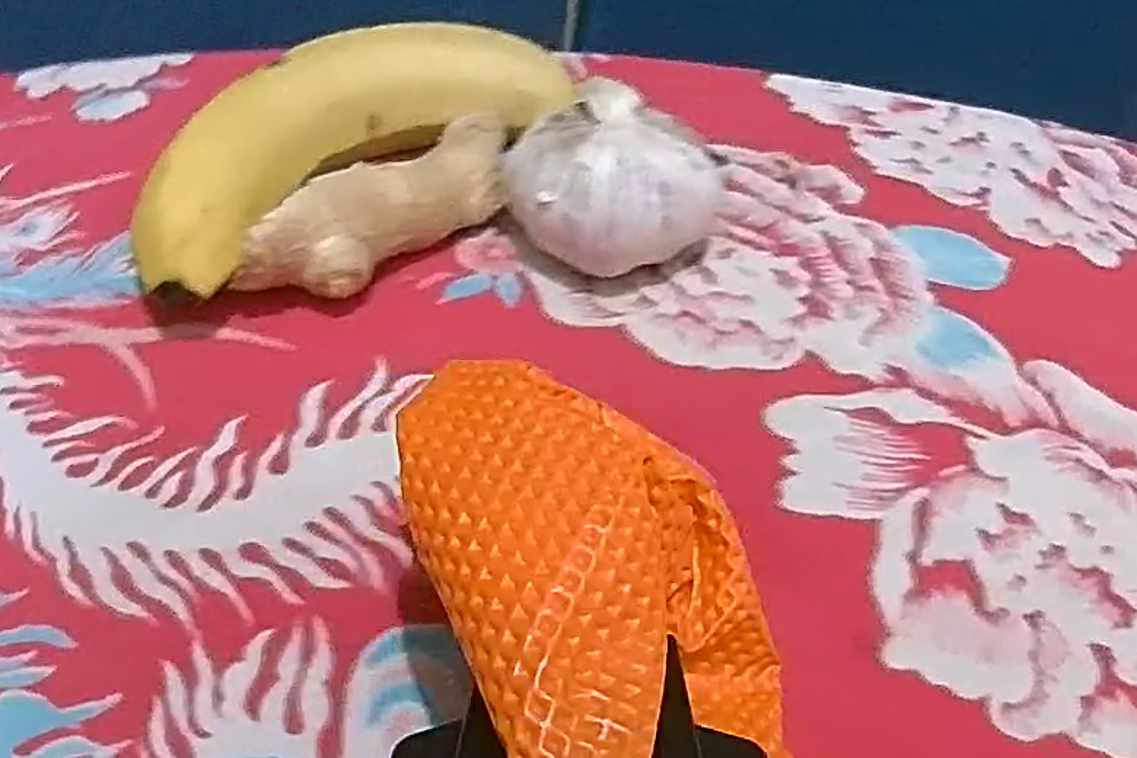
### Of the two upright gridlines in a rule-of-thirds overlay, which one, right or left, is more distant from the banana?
right

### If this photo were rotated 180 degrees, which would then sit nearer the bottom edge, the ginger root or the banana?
the banana

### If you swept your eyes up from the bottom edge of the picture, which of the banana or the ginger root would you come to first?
the ginger root

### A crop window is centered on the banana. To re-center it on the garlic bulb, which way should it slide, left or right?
right

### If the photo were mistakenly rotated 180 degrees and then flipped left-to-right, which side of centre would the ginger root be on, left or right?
left

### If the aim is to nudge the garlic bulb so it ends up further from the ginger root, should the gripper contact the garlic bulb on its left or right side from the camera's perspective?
left

